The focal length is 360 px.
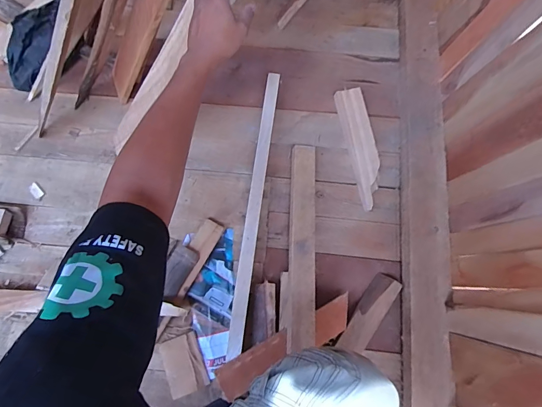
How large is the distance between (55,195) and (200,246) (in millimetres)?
392

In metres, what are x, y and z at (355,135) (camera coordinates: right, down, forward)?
(0.201, -0.167, 0.909)

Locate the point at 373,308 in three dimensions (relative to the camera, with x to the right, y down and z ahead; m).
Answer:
(0.219, 0.226, 0.817)

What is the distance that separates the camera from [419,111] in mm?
931

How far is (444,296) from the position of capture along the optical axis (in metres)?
0.809

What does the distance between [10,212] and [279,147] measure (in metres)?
0.662

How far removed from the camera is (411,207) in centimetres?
84.4

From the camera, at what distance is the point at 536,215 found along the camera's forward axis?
24.34 inches

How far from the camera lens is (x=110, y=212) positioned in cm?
34.0

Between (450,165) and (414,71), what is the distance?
0.881 ft

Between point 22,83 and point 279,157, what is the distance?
2.214 feet

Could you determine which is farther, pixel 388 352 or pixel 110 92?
pixel 110 92

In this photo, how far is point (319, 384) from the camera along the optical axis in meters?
0.522

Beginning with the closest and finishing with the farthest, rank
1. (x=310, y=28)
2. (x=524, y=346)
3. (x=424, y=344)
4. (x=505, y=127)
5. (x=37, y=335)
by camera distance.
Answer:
(x=37, y=335), (x=524, y=346), (x=505, y=127), (x=424, y=344), (x=310, y=28)

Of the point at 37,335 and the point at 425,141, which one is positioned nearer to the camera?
the point at 37,335

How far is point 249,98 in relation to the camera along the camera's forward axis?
0.940 metres

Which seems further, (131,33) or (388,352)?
(388,352)

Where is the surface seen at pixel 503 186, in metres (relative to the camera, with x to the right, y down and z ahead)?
(0.406, -0.031, 0.689)

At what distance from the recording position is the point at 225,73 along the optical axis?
0.917m

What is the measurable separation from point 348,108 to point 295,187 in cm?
25.0

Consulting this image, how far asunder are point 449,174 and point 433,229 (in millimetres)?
137

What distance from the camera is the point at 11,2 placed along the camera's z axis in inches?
36.44

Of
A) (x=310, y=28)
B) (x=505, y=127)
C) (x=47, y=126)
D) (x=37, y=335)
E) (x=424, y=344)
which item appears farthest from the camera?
(x=310, y=28)
